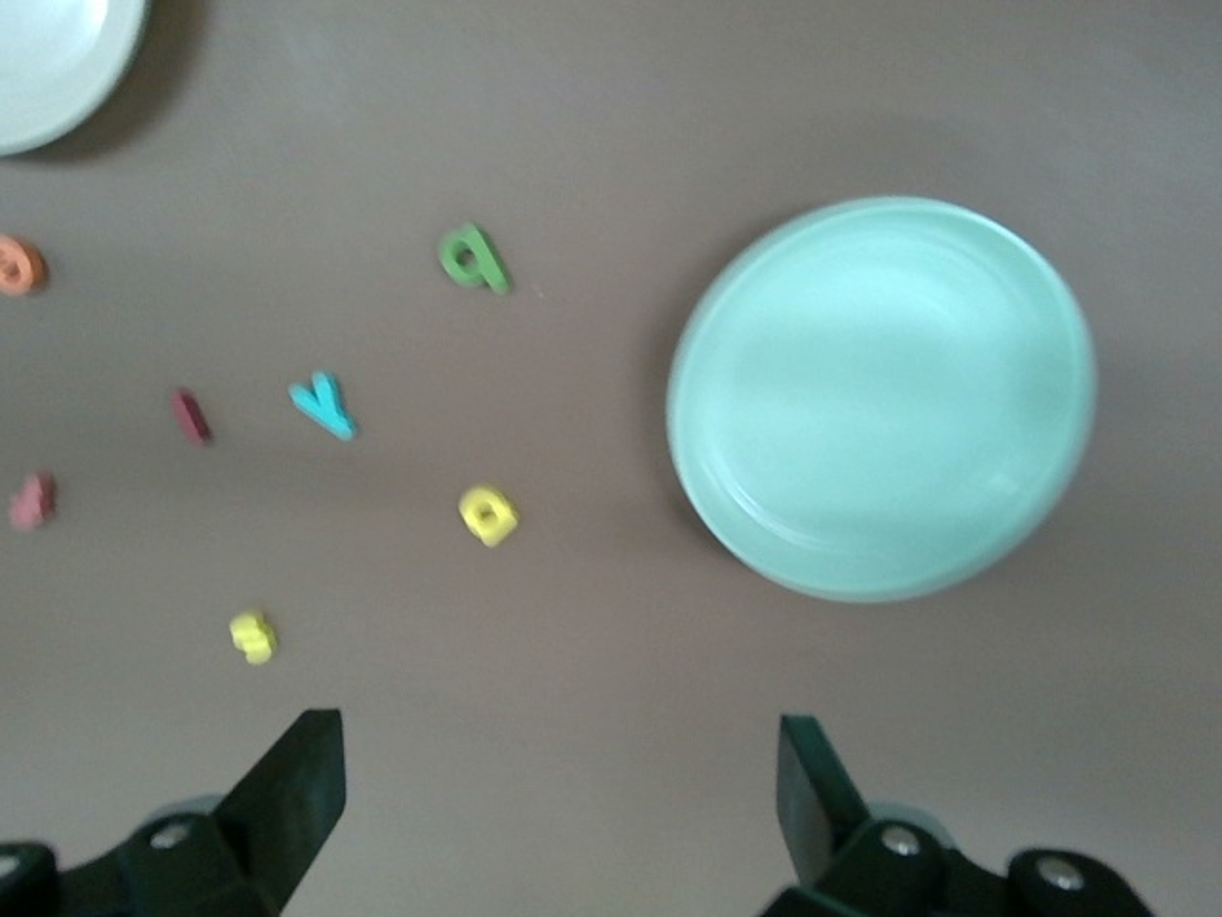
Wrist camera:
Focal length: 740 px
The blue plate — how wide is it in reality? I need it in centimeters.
roughly 20.0 centimeters
